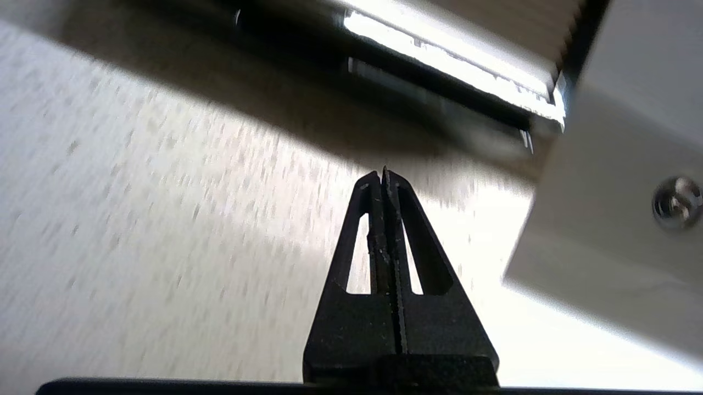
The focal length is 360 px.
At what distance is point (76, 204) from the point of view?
0.608ft

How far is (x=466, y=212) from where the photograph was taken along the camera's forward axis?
0.692ft

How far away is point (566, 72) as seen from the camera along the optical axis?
0.475 feet

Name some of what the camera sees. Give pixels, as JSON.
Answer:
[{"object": "dark band", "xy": [384, 82]}]

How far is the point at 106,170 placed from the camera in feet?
0.612

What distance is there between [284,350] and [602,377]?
0.341 metres

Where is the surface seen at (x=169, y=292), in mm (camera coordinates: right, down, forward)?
(-98, 48, 192)

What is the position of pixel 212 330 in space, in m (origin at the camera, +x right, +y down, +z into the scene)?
(-0.076, 0.070, 0.195)

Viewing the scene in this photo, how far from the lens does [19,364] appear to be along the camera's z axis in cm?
18.4

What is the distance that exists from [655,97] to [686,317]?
8.95 inches

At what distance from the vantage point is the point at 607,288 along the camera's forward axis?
1.167 ft

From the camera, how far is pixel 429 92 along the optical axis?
0.152 metres

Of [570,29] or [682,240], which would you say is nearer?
[570,29]

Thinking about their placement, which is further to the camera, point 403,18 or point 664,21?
point 664,21

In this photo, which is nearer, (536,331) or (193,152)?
(193,152)

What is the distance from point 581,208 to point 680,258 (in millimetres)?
125

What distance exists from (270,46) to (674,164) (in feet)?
1.348

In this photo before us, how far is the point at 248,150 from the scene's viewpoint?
0.195 meters
